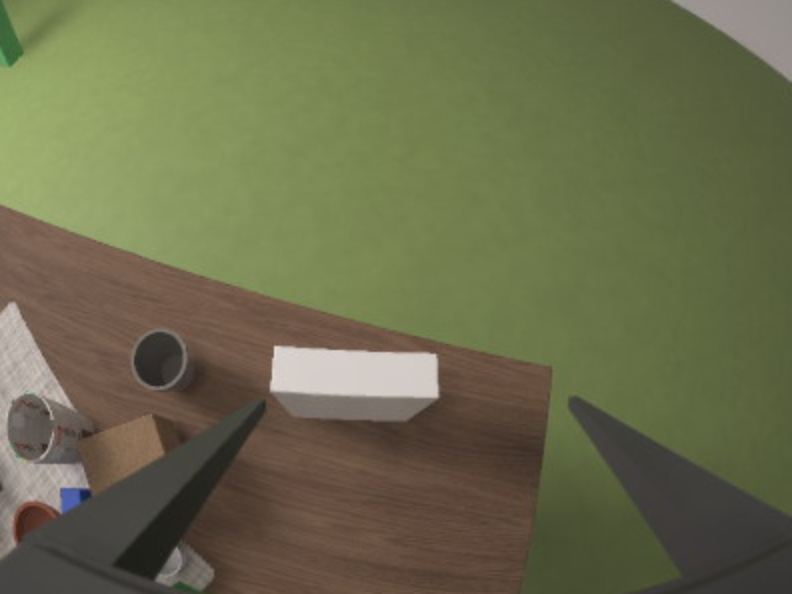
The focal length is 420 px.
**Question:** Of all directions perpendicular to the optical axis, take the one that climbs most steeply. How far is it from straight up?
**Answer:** approximately 66°

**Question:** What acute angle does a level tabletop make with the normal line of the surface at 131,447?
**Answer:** approximately 90°

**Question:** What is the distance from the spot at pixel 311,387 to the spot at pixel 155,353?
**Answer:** approximately 19.2 centimetres

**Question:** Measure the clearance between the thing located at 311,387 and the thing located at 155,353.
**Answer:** approximately 8.7 centimetres

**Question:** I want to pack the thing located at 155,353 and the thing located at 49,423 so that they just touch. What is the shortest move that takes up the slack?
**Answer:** approximately 7.6 centimetres

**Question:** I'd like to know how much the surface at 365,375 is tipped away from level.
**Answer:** approximately 0°

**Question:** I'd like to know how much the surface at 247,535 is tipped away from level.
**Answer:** approximately 0°

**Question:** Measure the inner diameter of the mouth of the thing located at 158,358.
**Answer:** approximately 4.7 centimetres

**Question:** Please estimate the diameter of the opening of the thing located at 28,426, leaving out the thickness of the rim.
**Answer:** approximately 5.5 centimetres

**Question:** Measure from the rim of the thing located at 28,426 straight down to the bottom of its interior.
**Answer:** approximately 6.7 centimetres

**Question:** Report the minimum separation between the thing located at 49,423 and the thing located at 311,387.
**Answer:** approximately 19.3 centimetres

